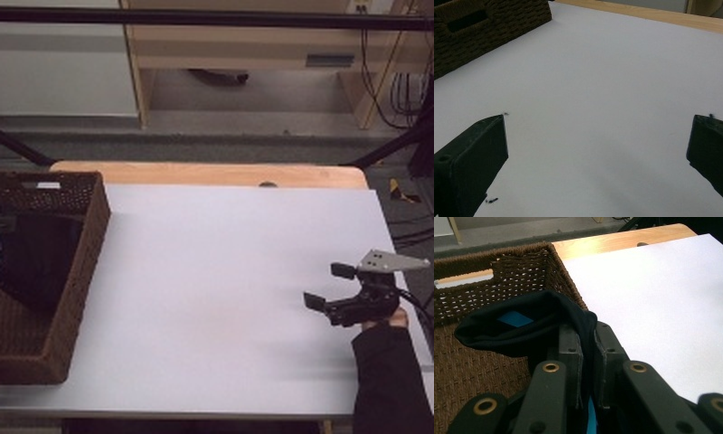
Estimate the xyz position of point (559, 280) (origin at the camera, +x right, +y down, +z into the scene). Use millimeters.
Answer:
(-27, -66, 284)

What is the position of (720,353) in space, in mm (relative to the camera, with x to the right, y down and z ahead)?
(277, 56, 404)

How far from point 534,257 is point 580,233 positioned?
4.844 feet

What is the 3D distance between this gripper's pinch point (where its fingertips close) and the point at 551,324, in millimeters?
22

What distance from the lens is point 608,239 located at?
1.911ft

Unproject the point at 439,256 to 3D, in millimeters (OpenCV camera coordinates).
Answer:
(-893, -443, 1179)

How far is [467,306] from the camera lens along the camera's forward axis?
1.014 ft

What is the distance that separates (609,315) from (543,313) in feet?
0.951

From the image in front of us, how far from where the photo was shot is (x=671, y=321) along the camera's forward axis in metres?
0.425

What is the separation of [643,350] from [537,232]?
4.739 ft

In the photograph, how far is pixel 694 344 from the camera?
0.402m

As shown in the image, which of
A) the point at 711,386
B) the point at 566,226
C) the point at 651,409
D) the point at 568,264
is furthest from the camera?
the point at 566,226

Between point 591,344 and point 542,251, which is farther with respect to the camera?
point 542,251

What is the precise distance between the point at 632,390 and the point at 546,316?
0.245 ft

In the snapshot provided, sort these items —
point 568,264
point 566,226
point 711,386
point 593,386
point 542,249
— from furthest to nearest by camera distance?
point 566,226 → point 568,264 → point 711,386 → point 542,249 → point 593,386

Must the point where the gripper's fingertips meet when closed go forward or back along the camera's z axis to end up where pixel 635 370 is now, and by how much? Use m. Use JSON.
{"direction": "back", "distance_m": 0.044}

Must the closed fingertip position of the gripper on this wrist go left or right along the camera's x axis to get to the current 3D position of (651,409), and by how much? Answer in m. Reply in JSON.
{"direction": "right", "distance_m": 0.018}

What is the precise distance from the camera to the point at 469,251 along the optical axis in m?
1.253

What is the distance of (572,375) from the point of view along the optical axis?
0.078m

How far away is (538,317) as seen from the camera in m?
0.124

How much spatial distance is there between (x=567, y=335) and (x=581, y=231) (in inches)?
67.84

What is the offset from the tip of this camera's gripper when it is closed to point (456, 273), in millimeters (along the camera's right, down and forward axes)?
(-164, -78, 137)

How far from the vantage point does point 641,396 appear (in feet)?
0.190

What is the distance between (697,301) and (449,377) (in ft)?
1.718

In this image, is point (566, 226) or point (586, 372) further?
point (566, 226)

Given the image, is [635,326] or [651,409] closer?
[651,409]

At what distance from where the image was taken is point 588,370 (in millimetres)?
91
